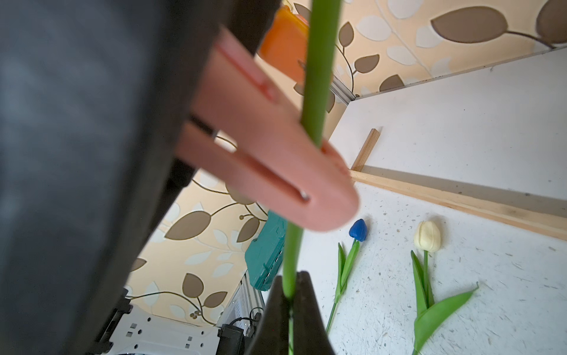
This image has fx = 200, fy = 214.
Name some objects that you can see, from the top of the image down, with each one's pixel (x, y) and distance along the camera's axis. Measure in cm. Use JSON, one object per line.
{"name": "wooden strip", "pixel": [363, 154], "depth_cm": 52.8}
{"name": "blue tulip", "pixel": [358, 231], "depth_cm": 40.7}
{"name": "white tulip", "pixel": [427, 237], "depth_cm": 29.6}
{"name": "teal plastic box", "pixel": [263, 258], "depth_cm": 62.9}

